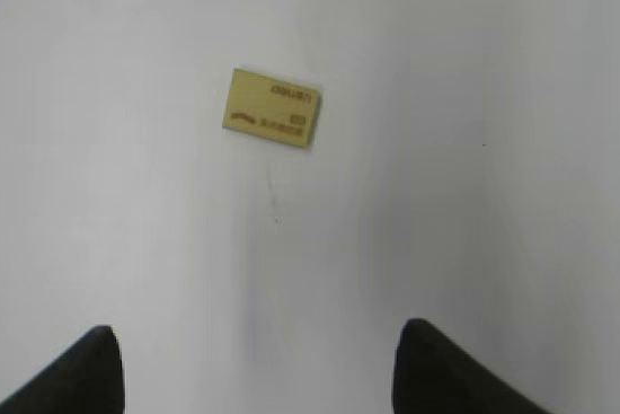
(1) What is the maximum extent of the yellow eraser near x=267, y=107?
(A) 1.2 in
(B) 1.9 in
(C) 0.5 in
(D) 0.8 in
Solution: A
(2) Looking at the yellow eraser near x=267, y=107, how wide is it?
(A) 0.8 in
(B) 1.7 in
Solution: A
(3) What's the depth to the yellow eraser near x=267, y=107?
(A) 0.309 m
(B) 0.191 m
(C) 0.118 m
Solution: B
